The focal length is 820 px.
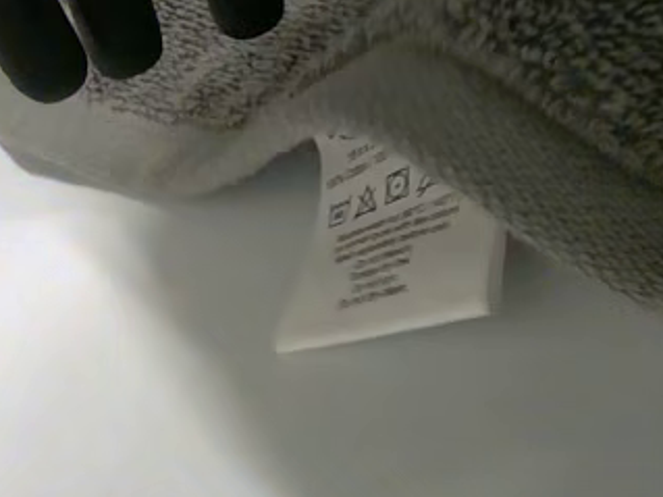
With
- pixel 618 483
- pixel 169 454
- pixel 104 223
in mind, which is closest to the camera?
pixel 618 483

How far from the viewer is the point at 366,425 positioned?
0.122 meters

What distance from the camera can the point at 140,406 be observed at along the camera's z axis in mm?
151

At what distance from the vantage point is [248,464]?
0.129 meters

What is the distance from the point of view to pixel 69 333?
7.00 inches

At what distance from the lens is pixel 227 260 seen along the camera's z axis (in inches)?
6.36

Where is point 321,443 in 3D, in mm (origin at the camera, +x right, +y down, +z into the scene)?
(-2, 28, 124)

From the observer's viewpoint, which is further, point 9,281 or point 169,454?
point 9,281

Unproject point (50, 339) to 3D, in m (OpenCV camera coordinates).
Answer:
(-0.062, 0.020, 0.180)

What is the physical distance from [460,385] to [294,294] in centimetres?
3.8

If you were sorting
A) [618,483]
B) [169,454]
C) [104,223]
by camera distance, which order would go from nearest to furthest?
[618,483] < [169,454] < [104,223]

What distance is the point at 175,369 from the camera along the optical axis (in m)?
0.152

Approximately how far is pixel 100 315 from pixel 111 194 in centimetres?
4.1

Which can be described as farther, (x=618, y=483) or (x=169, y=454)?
(x=169, y=454)

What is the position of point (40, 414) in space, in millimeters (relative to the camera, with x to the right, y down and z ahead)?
(-59, 33, 167)

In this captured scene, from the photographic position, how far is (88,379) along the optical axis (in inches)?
6.48

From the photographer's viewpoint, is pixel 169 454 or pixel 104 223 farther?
pixel 104 223

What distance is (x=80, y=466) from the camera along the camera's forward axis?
0.151 metres

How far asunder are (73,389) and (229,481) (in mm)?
51

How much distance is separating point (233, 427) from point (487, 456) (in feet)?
0.145

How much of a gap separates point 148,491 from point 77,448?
0.024 meters

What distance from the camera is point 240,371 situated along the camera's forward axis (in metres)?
0.142
